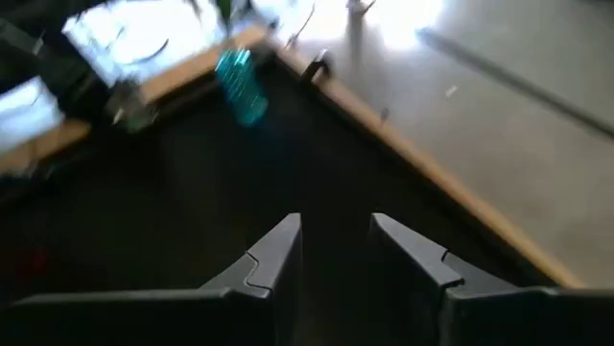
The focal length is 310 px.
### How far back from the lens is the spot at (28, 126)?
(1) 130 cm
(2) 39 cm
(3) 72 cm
3

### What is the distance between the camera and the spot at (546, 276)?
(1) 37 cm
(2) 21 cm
1

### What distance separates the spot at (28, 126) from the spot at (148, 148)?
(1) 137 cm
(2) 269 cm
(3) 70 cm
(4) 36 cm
4

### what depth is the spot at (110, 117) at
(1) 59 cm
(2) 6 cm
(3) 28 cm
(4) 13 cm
1

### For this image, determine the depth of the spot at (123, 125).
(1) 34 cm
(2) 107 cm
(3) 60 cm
3

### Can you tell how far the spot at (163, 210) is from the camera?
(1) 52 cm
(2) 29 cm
1

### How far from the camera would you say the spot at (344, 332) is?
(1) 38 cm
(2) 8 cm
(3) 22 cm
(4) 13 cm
1

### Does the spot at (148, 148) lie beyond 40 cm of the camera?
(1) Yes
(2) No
1

